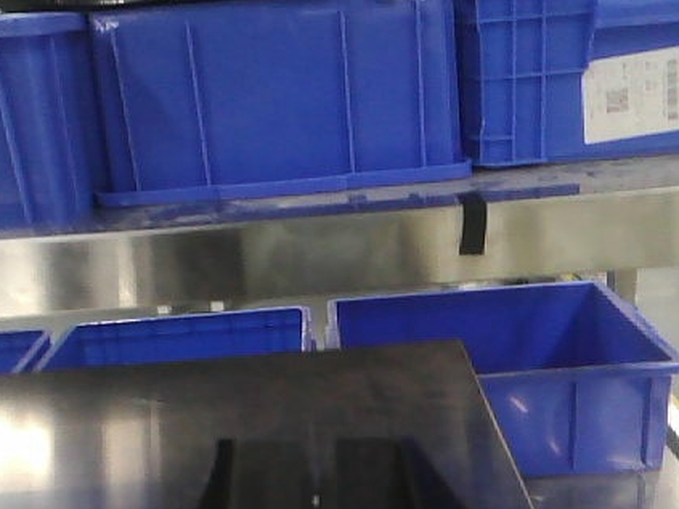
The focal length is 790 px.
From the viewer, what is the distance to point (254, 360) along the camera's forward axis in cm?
59.7

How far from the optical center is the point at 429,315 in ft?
4.921

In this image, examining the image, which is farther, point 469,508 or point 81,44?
point 81,44

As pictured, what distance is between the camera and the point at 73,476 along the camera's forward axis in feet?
1.506

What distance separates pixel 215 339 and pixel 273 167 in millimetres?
769

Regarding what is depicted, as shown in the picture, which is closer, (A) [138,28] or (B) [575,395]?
(A) [138,28]

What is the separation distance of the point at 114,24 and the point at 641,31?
1.490ft

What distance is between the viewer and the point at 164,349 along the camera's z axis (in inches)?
56.14

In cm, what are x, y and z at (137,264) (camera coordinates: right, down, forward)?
(-14.9, 0.7, 58.0)

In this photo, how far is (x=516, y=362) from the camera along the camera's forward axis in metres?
1.518

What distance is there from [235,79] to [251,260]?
202 millimetres

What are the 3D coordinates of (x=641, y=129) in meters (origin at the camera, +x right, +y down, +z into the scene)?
(0.279, -0.116, 0.759)

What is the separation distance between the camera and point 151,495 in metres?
0.434

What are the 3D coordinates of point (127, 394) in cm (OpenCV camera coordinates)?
(-15.0, 9.9, 55.5)

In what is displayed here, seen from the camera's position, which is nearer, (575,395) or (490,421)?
(490,421)

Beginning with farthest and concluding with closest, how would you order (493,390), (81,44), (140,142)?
1. (493,390)
2. (140,142)
3. (81,44)

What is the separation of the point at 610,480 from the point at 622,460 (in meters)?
0.039

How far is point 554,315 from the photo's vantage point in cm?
149.4

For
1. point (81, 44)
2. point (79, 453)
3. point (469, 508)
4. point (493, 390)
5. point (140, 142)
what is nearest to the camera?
point (469, 508)

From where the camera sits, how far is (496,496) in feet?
1.358

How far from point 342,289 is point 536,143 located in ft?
0.804

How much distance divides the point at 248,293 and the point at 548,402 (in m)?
0.683

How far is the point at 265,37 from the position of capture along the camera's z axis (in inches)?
27.22
